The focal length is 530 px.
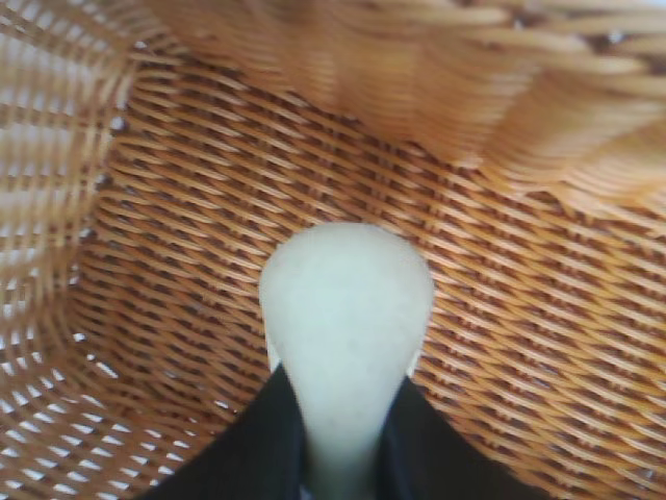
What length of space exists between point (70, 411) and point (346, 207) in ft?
0.393

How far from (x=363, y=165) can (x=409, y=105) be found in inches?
1.54

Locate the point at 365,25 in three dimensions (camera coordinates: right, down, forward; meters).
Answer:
(0.006, -0.044, 0.111)

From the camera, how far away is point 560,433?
0.588 ft

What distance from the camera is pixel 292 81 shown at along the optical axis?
0.550 feet

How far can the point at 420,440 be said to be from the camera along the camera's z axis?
3.10 inches

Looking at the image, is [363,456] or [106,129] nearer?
[363,456]

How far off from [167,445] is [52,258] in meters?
0.077

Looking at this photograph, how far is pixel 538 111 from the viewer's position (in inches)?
4.68

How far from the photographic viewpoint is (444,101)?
0.133m

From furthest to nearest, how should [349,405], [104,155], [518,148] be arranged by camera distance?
[104,155] → [518,148] → [349,405]

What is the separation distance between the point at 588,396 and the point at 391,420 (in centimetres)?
11.9

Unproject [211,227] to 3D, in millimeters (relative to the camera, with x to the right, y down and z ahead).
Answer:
(-44, -4, 190)

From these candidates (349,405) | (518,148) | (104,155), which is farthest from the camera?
(104,155)

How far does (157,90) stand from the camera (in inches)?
7.32

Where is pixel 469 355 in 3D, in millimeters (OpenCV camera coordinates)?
(45, 39, 180)

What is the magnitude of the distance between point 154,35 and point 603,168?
14.2 centimetres

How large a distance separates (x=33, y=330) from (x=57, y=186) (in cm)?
5.4

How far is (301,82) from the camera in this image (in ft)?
0.541

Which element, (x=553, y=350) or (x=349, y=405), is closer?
(x=349, y=405)

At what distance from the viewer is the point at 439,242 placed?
177mm

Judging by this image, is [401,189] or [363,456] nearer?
[363,456]

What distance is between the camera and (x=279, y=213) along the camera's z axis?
18.5 cm
